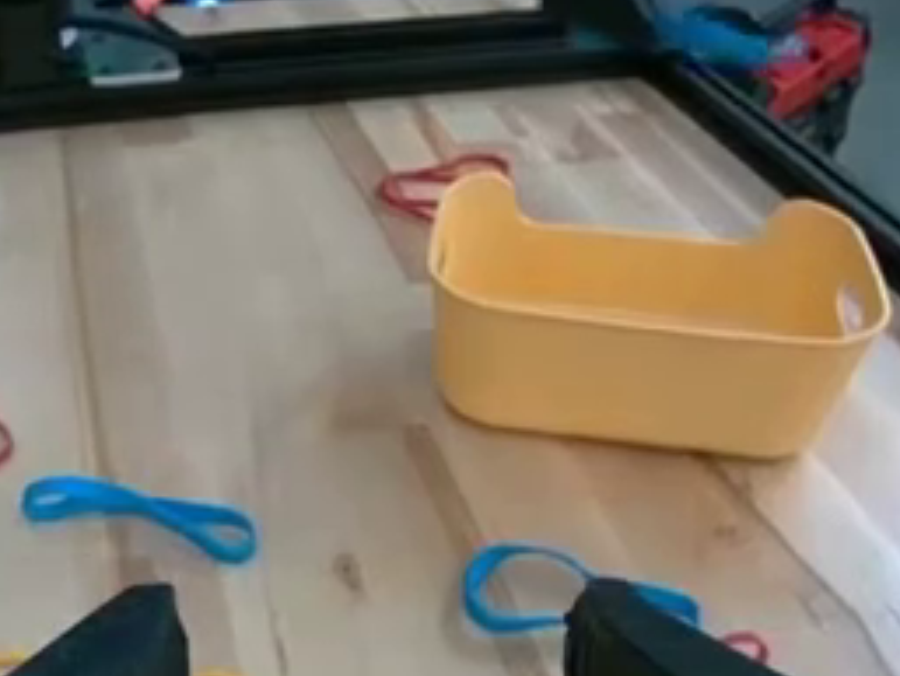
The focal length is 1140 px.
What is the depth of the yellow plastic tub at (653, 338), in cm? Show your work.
True span ≈ 14.0 cm
Opposite edges: (437, 301), (874, 337)
Apparent span = sqrt((874 - 437)^2 + (337 - 301)^2) = 438 px
Distance = focal length * true span / apparent span = 1140 * 14.0 / 438 = 36.4 cm
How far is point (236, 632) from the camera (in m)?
0.347
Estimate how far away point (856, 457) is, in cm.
40.9
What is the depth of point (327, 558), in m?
0.373
